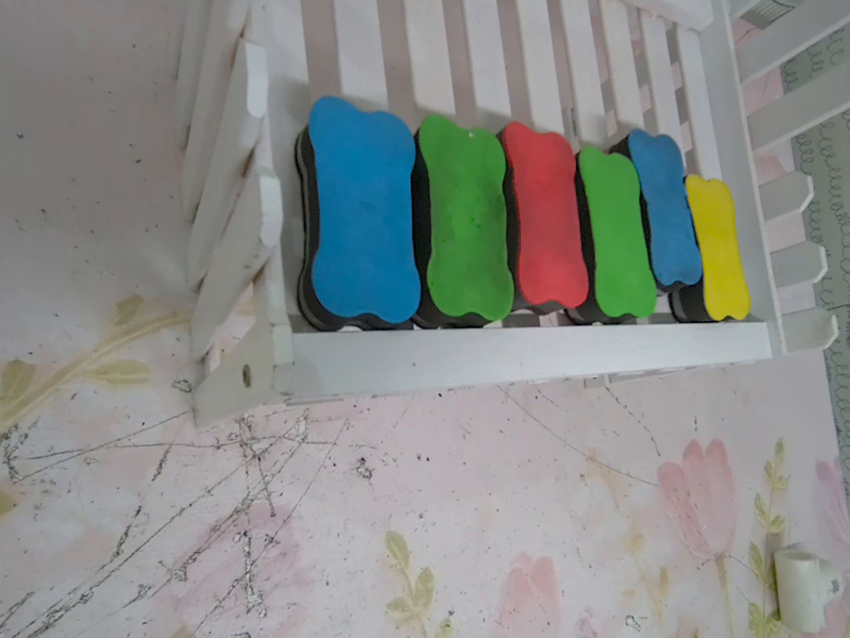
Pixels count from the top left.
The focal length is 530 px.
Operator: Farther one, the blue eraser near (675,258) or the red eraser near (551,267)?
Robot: the blue eraser
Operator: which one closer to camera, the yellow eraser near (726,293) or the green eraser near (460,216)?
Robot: the green eraser
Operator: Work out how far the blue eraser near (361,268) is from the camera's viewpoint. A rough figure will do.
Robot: 7 in
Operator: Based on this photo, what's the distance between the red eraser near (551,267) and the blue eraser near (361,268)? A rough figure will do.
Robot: 3 in
